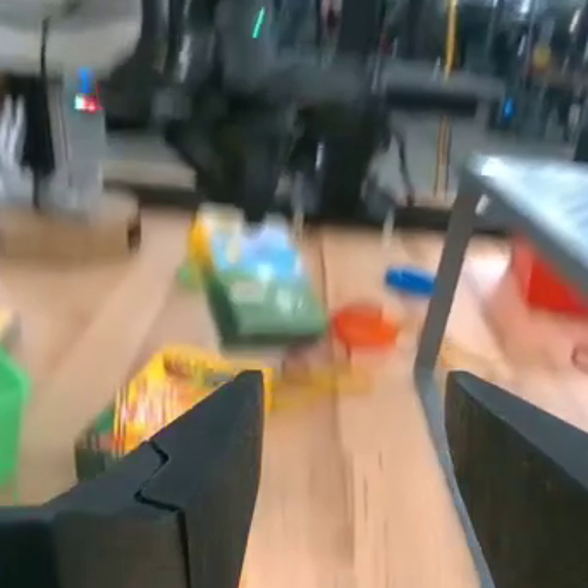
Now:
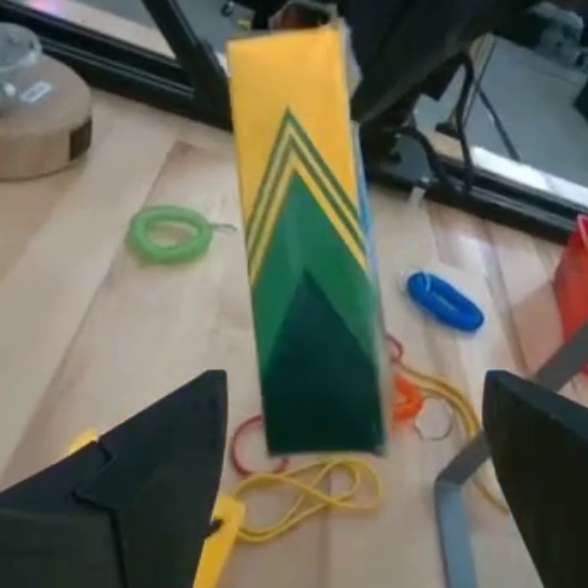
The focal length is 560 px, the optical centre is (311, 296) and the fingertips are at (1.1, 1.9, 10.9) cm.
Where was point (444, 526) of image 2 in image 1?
[422, 391]
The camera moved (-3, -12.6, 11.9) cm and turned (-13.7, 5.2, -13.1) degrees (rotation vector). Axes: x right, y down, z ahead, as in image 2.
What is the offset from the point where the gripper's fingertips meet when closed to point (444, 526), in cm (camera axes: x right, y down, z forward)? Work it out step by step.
Same point in image 1: (422, 391)
Lens distortion: small
Corrected for the turn = (422, 391) rotated by (13.7, -5.2, 13.1) degrees = (360, 273)
Parallax in y = 273 - 526 = -253 px
Pixels from centre = 273 - 296 = -23 px
Depth = (focal length × move down - pixels from centre × move ahead) / parallax = (560 × (-12.6) - (-23) × 11.9) / (-253) = (-7056 - (-273.7)) / (-253) = -6782.3 / (-253) = 26.8 cm
Right of the camera = (x - centre x) × depth / focal length = (444 - 311) × 26.8 / 560 = 6.4 cm
Down from the camera = (y - centre y) × depth / focal length = (526 - 296) × 26.8 / 560 = 11.0 cm
Offset = (right, down, depth) - fingertips = (6.4, 11.0, 26.8) - (1.1, 1.9, 10.9) = (5.3, 9.1, 15.9) cm
Would the fingertips close on that exact spot? no
